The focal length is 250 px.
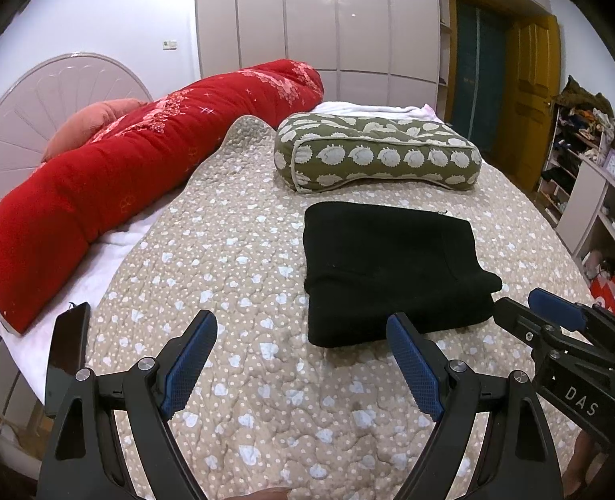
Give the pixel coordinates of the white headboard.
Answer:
(32, 123)

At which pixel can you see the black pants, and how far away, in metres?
[388,267], 0.221 metres

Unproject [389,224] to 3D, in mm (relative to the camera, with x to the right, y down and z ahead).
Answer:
(86, -27, 250)

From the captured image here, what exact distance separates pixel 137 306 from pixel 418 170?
49.1cm

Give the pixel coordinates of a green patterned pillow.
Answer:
(376, 159)

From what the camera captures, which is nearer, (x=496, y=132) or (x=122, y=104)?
(x=122, y=104)

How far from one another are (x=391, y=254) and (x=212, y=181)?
0.393 metres

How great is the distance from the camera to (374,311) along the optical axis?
180mm

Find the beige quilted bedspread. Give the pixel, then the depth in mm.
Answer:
[231, 295], 255 mm

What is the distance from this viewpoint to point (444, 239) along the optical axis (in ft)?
0.798

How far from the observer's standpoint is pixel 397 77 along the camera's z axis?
159.4 centimetres

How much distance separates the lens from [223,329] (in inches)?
8.85

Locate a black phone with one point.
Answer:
(66, 343)

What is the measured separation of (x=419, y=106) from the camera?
67.77 inches

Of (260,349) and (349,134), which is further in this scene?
(349,134)

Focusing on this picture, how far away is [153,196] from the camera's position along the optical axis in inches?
15.97

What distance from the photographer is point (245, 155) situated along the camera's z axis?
1.795 feet

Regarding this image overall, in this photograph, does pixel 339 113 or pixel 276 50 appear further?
pixel 276 50

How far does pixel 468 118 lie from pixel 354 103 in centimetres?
181.8

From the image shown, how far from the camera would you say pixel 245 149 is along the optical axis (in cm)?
55.7

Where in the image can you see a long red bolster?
(116, 191)

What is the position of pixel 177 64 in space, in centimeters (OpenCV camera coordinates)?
(-108.4, -157.8, 141.5)

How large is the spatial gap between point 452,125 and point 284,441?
3409mm
